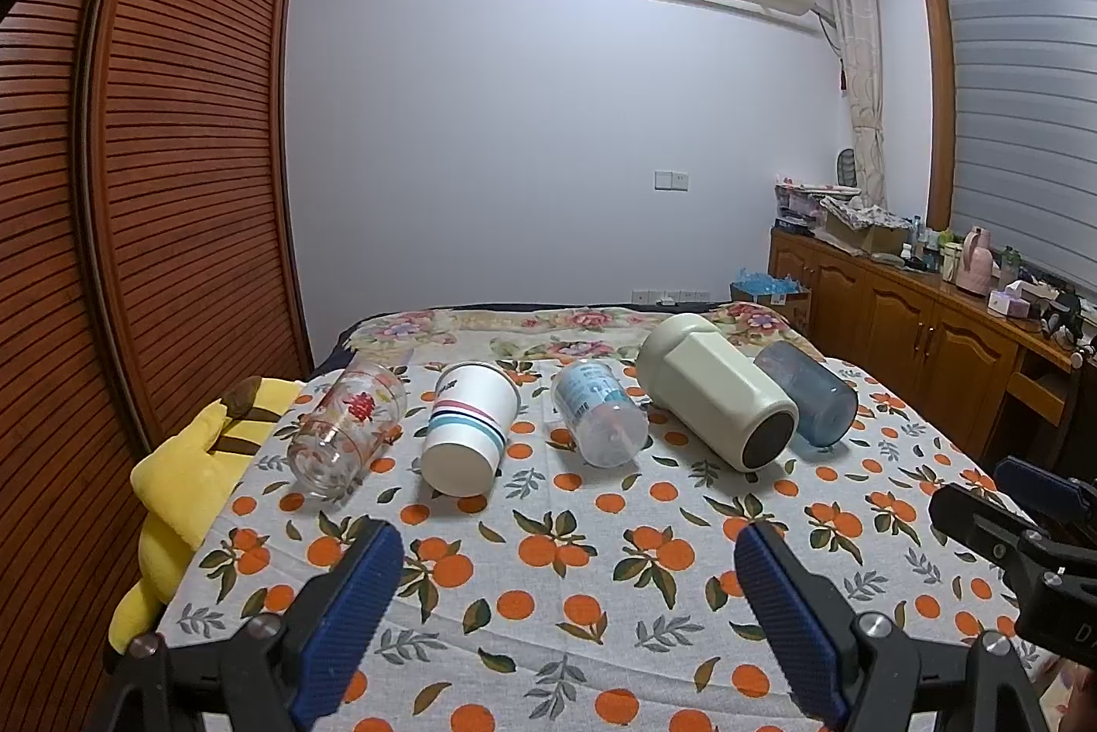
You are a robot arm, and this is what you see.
<question>Does the paper cup stretch wider than 10 cm? Write 1 for yes and 0 for no.</question>
<answer>0</answer>
<question>What's the depth to the yellow plush, in centimeters? Leave out the unit.</question>
<answer>40.9</answer>
<question>Please compare the orange-print cloth and the paper cup and say which is nearer to the camera.</question>
<answer>orange-print cloth</answer>
